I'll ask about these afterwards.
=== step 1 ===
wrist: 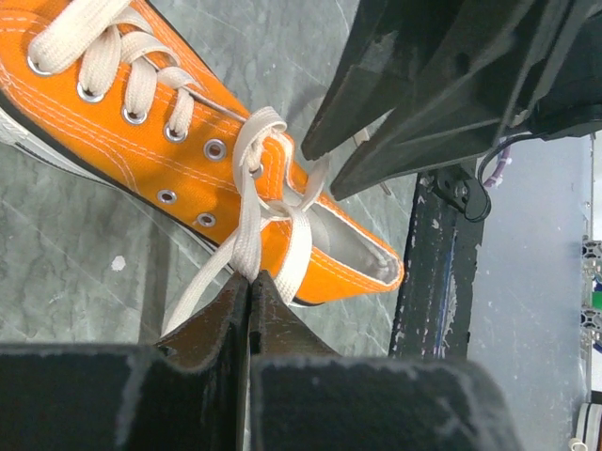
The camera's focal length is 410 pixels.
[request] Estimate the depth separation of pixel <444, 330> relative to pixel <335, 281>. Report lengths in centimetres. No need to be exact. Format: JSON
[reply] {"answer_cm": 18}
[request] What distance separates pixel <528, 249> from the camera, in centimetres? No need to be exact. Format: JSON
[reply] {"answer_cm": 54}
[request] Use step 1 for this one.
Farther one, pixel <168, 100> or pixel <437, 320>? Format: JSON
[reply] {"answer": "pixel <437, 320>"}
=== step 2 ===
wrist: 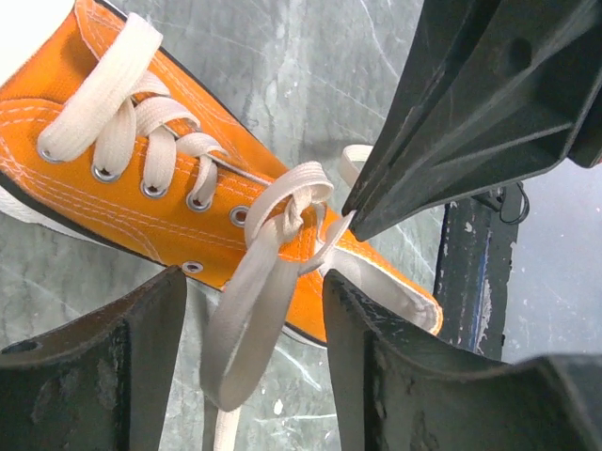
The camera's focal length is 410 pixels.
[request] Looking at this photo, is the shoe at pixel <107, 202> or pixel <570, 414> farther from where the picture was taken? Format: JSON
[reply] {"answer": "shoe at pixel <107, 202>"}
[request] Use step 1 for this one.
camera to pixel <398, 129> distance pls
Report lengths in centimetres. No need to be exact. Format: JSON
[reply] {"answer_cm": 17}
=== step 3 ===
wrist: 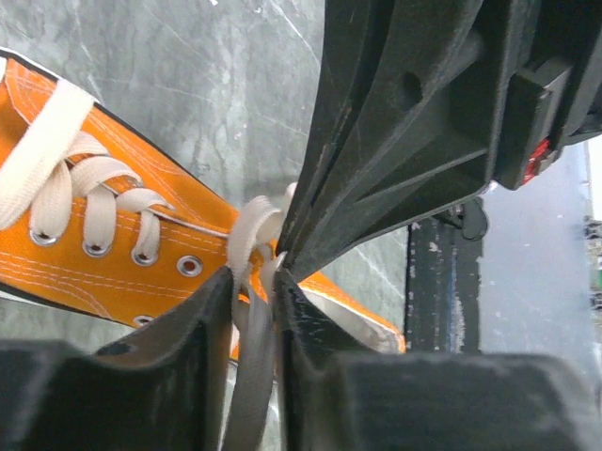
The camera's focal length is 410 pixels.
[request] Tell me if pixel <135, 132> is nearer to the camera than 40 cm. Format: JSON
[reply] {"answer": true}
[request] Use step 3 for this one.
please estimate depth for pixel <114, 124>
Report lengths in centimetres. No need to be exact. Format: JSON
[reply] {"answer_cm": 16}
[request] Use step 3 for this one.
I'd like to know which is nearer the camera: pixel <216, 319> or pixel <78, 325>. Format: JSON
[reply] {"answer": "pixel <216, 319>"}
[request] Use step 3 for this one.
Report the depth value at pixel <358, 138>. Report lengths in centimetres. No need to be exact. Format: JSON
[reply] {"answer_cm": 12}
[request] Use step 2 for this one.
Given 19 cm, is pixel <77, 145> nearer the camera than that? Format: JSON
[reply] {"answer": true}
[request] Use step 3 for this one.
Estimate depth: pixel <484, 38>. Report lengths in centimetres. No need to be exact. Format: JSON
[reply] {"answer_cm": 10}
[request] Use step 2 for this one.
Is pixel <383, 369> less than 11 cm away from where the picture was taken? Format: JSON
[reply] {"answer": true}
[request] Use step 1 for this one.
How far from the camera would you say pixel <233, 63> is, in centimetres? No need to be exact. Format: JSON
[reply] {"answer_cm": 24}
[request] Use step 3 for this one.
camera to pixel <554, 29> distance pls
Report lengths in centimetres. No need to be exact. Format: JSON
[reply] {"answer_cm": 11}
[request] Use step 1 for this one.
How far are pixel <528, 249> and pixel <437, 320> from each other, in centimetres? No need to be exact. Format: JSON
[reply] {"answer_cm": 25}
